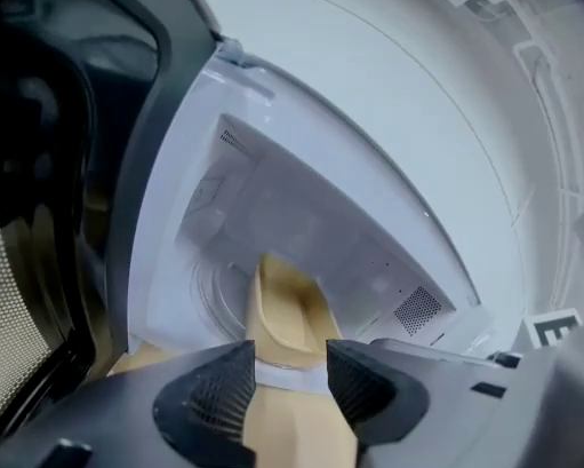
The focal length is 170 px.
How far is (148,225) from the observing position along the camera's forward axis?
8.3 cm

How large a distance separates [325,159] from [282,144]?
0.023m

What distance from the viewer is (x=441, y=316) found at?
0.529ft

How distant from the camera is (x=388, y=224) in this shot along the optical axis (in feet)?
0.336

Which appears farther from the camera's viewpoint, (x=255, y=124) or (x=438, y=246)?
(x=438, y=246)

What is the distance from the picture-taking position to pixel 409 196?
96 mm

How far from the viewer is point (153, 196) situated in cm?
7.7

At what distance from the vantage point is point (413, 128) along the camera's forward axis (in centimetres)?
8.1

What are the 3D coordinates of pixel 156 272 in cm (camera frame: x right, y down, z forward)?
(-10.2, 2.7, 10.8)

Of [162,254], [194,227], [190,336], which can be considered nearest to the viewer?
[162,254]

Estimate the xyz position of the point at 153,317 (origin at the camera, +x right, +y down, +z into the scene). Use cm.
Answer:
(-13.1, 7.5, 12.5)

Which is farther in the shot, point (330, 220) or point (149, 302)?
point (330, 220)

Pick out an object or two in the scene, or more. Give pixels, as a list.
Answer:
- tan food container (287,310)

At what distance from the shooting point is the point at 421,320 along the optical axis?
0.597 ft

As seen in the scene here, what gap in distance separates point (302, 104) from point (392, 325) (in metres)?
0.283

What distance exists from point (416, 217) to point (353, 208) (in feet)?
0.151

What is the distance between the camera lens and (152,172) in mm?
70

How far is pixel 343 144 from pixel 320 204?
0.933 ft
